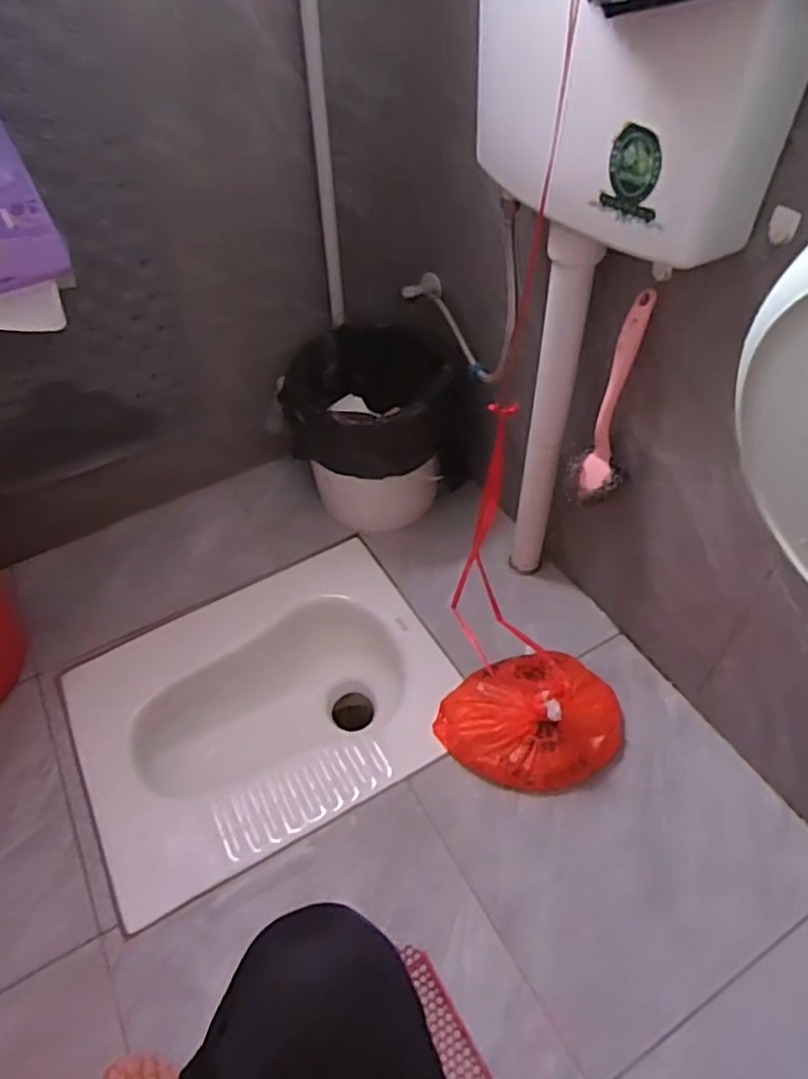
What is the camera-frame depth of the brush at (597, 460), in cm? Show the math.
Edge pixels: (639, 293), (598, 499)
Actual span parallel to the image plane ≈ 24.9 cm
Span in the image = √((639 - 598)² + (499 - 293)²) = 210 px
Focal length ≈ 660 px
Depth = focal length · actual span / span in the image = 660 · 24.9 / 210 = 78.3 cm
